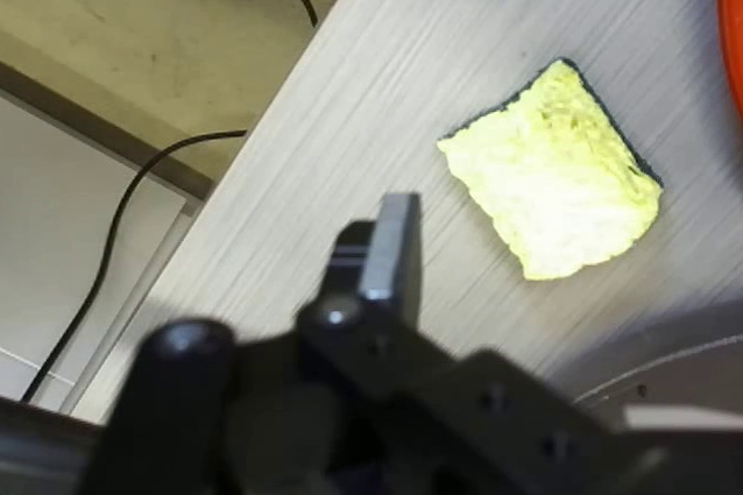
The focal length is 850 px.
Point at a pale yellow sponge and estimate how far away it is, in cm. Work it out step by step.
Location: (542, 160)
Edge pixels: (504, 105), (611, 256)
Apparent size = √((611 - 504)² + (256 - 105)²) = 185 px
True size ≈ 6.3 cm
Distance = focal length · true size / apparent size = 850 · 6.3 / 185 = 28.9 cm
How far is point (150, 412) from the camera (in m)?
0.097
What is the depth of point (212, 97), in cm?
130.5
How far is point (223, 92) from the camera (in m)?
1.301
